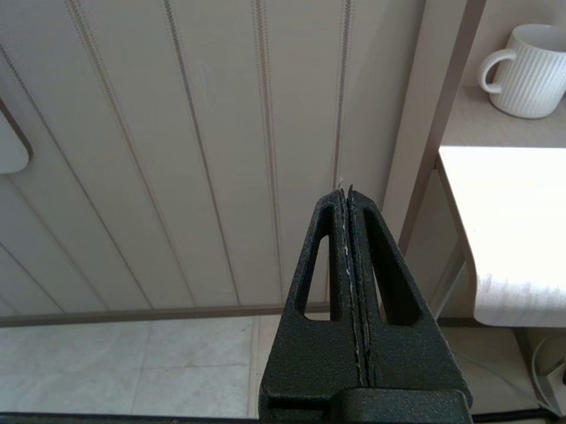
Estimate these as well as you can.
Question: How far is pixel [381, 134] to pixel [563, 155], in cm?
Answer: Just about 27.9 cm.

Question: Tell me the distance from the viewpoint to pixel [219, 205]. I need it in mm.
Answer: 820 mm from the camera.

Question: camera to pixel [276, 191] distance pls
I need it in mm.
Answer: Maybe 780 mm.

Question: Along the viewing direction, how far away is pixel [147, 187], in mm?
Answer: About 783 mm from the camera.

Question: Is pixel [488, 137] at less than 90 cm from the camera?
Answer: Yes.

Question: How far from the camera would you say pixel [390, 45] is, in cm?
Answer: It's roughly 54.1 cm from the lens.

